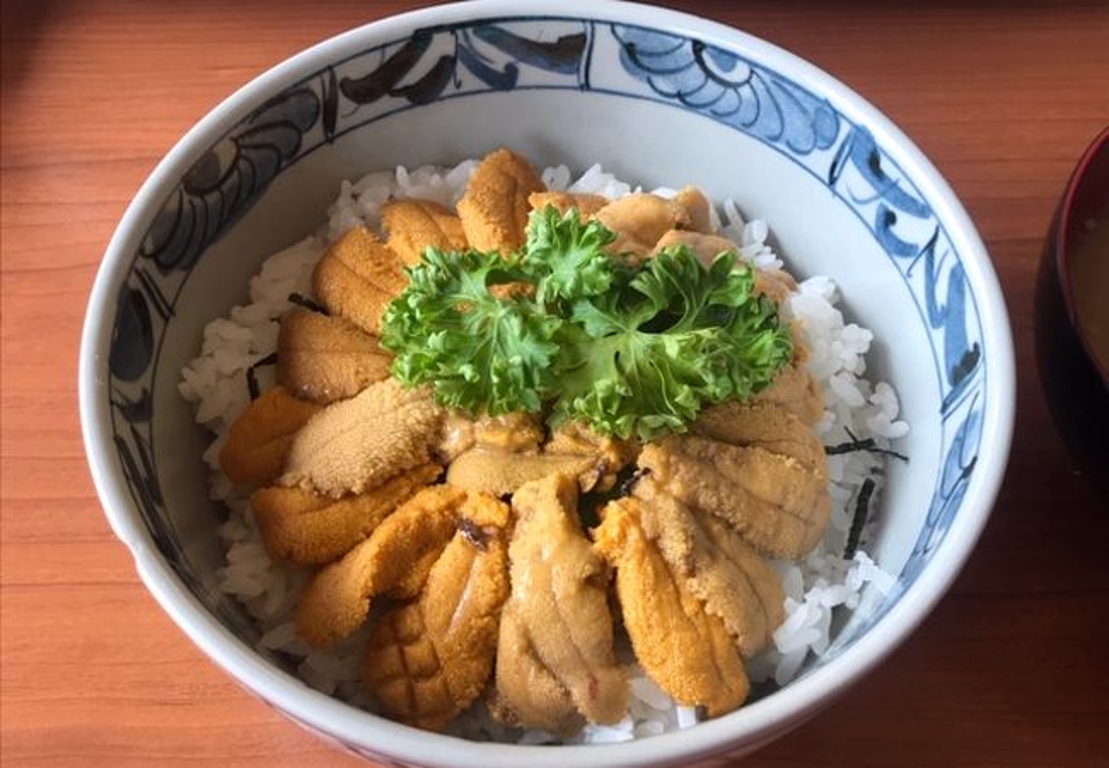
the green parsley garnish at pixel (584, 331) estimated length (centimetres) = 6
